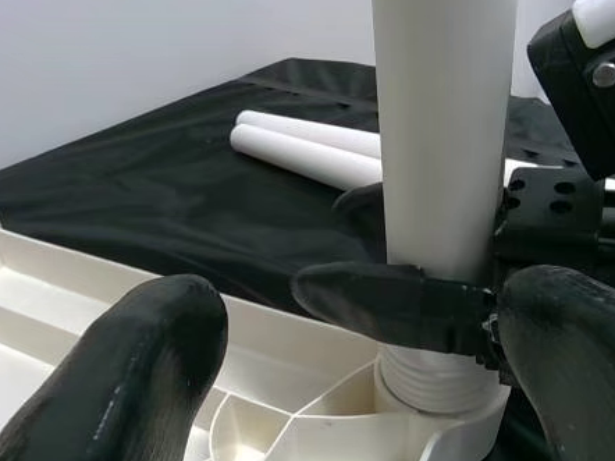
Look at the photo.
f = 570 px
Need depth of the point at column 309, row 156 from the camera. Use a full sentence. The z-distance from the camera to the point at column 309, row 156 is 16.8 inches.
For this image, is the camera closer to the upright leg at column 443, row 98 or not, when compared with the point at column 504, row 422? Yes or no? Yes.
Depth ordering question: the point at column 462, row 311 in front of the point at column 338, row 403 relative to the camera? Yes or no? Yes.
What is the distance between the camera and the point at column 345, row 266? Use a full sentence. Along the camera's viewing axis, the point at column 345, row 266 is 7.8 inches out.
Out of the point at column 212, row 456 and the point at column 49, row 262, which is closer in? Use a full sentence. Of the point at column 212, row 456 and the point at column 49, row 262, the lower depth value goes to the point at column 212, row 456.
If you measured straight from the point at column 462, row 311 to the upright leg at column 443, row 98 with a ruler, what would you get? Use a full sentence. The point at column 462, row 311 and the upright leg at column 443, row 98 sit about 2.6 inches from each other.
Give an estimate of the distance between the point at column 504, row 422 and the point at column 338, row 403. Use a full sentence. The real-world distance between the point at column 504, row 422 and the point at column 338, row 403 is approximately 2.7 inches.
